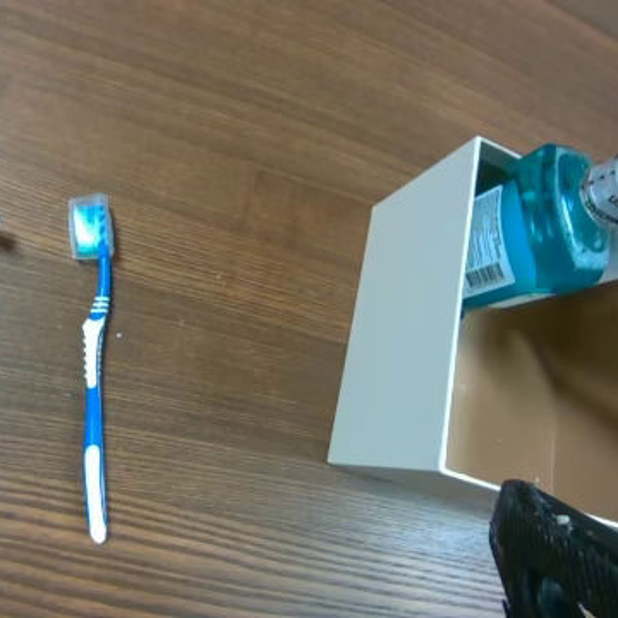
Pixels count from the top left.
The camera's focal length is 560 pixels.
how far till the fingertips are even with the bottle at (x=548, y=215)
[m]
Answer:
0.197 m.
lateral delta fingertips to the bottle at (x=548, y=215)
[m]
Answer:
0.160 m to the right.
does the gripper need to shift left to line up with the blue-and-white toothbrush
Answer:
Yes.
